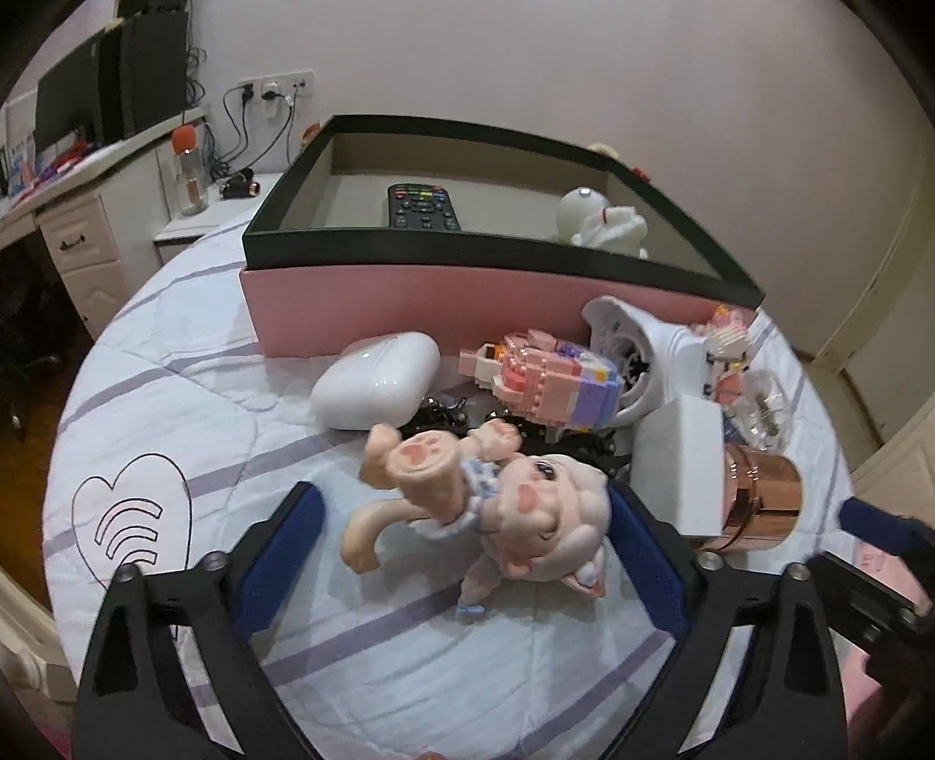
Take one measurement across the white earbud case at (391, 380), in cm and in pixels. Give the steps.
Physical span ≈ 4.4 cm
Edges: (312, 389), (436, 376)
Span in the image = √((436 − 312)² + (389 − 376)²) = 125 px
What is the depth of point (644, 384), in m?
0.131
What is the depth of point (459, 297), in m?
0.134
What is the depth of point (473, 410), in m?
0.140
